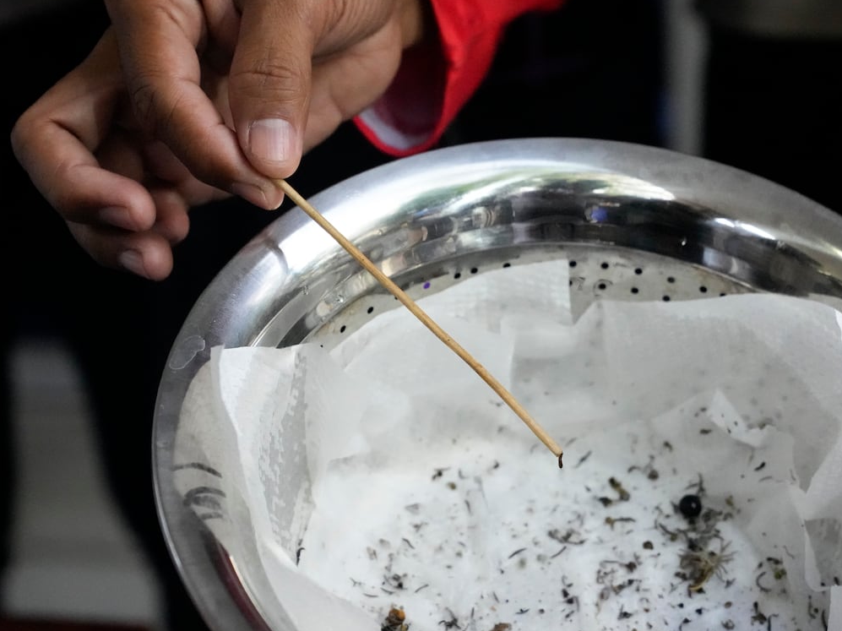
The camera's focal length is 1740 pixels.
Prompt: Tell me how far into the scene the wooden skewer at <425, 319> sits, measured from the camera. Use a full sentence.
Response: From the look of it, the wooden skewer at <425, 319> is 18.6 in from the camera.

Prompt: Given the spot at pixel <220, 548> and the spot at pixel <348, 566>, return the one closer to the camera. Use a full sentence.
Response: Of the spot at pixel <348, 566> and the spot at pixel <220, 548>, the one nearer the lens is the spot at pixel <220, 548>.

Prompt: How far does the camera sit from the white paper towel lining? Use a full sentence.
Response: In camera coordinates, the white paper towel lining has a depth of 20.1 in.

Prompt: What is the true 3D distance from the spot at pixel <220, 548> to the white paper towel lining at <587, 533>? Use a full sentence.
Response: The direct distance between the spot at pixel <220, 548> and the white paper towel lining at <587, 533> works out to 5.3 in.

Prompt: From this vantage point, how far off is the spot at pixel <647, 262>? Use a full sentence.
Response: Measured from the camera, the spot at pixel <647, 262> is 20.3 in away.

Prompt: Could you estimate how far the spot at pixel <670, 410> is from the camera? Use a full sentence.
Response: Relative to the camera, the spot at pixel <670, 410> sits at a depth of 20.9 in.

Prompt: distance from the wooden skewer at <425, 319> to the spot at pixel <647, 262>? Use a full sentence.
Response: The wooden skewer at <425, 319> and the spot at pixel <647, 262> are 3.0 in apart.

